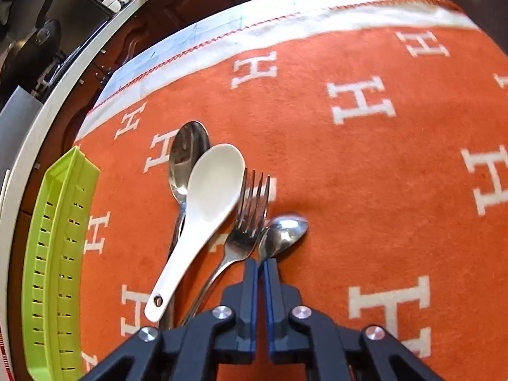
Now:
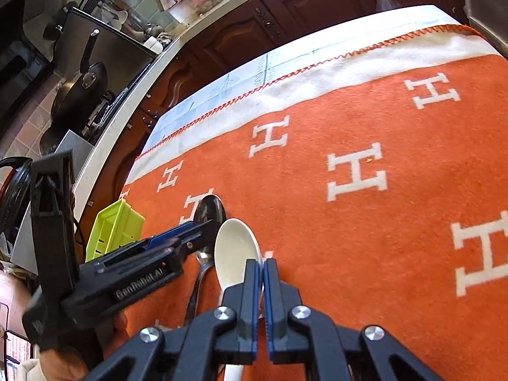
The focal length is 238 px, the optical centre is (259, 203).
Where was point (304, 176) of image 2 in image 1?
[303, 102]
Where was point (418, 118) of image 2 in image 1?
[414, 63]
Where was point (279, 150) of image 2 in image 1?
[269, 80]
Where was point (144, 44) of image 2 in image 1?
[103, 2]
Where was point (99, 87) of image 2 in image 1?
[51, 46]
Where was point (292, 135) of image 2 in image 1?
[282, 67]
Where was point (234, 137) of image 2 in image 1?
[210, 73]
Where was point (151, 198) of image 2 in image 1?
[107, 147]
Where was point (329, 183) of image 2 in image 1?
[332, 108]
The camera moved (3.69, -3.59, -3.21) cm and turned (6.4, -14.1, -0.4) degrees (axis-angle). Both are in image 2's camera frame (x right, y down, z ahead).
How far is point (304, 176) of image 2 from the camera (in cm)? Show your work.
Match in image 1: (303, 102)
Lens distortion: too large to triangulate
Estimated depth: about 19.4 cm
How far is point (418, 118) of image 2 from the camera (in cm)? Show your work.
Match in image 1: (414, 63)
Lens distortion: too large to triangulate
Estimated depth: about 15.3 cm
